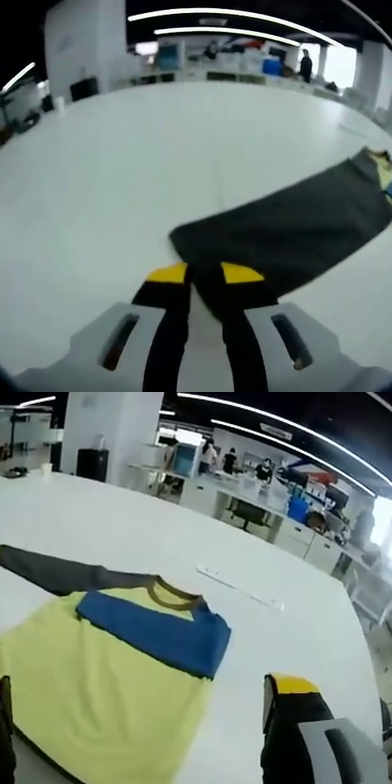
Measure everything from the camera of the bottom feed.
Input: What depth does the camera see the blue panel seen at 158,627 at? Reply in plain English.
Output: Close to 0.439 m.
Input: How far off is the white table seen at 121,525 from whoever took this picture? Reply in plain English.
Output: Estimated at 0.792 m.
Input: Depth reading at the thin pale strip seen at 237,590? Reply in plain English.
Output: It's about 0.665 m away.
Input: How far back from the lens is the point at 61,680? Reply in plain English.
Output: Approximately 0.276 m.
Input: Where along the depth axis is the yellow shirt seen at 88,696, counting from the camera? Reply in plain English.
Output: Its depth is about 0.276 m.
